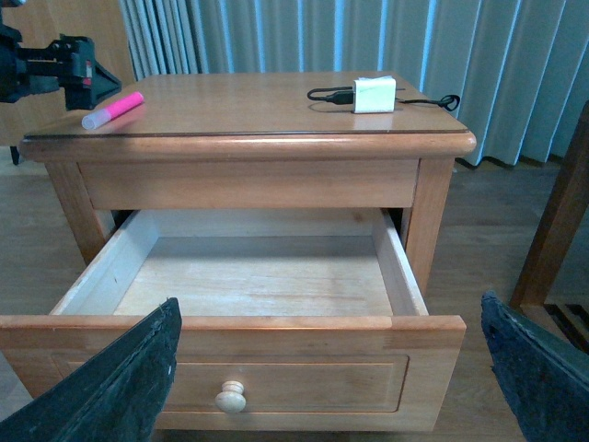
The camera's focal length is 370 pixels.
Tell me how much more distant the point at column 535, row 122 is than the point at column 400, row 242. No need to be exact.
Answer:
3 feet
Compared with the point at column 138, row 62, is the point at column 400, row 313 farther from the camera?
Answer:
no
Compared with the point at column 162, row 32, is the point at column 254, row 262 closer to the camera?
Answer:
yes
